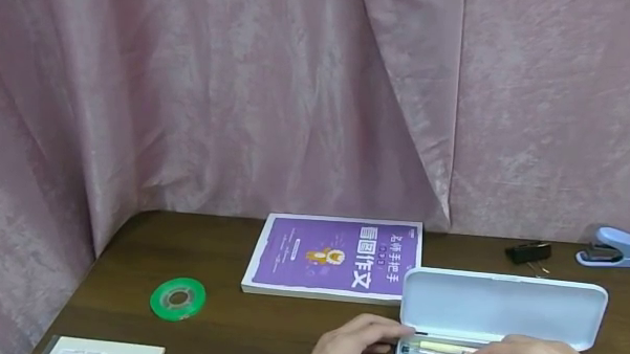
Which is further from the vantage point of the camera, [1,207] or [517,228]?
[517,228]

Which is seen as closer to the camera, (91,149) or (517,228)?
(91,149)

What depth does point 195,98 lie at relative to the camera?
0.64 meters

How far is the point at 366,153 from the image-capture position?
2.117ft

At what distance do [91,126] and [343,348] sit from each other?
15.65 inches

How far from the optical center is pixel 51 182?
0.64 m

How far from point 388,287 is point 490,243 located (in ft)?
0.57

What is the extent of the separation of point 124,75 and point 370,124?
28.2 centimetres

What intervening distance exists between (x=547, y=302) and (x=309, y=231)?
0.33 metres

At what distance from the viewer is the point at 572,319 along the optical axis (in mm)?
506

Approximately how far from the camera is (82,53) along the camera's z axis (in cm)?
54.0

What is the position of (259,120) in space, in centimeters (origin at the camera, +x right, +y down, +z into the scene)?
(-6.9, -7.6, 64.2)

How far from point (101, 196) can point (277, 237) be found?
0.24 m

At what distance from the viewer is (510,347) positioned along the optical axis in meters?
0.44

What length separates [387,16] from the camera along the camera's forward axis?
491 mm

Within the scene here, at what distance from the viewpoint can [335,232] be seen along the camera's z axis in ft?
2.35

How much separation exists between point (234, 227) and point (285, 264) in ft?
0.50

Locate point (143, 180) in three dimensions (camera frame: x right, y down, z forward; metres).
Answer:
(-0.235, 0.007, 0.700)

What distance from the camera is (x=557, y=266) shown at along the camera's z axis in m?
0.65

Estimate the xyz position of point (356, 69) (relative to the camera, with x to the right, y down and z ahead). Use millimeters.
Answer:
(45, -125, 564)
